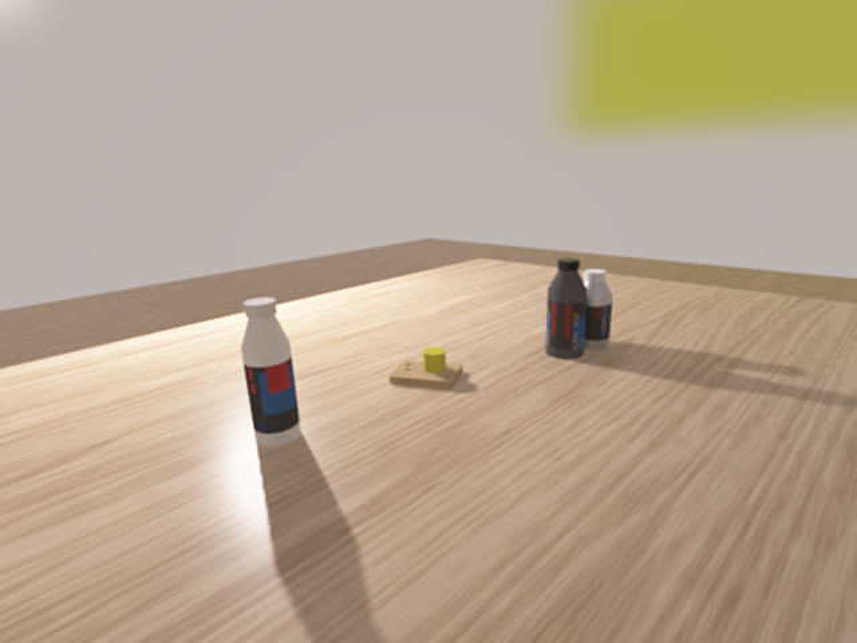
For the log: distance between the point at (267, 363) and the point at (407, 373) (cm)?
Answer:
Approximately 21.7 centimetres.
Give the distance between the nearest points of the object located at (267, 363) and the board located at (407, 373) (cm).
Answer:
Approximately 14.3 centimetres.
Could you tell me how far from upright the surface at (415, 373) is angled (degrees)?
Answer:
Approximately 86°.
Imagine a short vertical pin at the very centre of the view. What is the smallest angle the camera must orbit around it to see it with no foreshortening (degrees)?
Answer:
Approximately 17°.
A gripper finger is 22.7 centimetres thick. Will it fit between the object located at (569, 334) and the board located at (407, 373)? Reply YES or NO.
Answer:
NO.
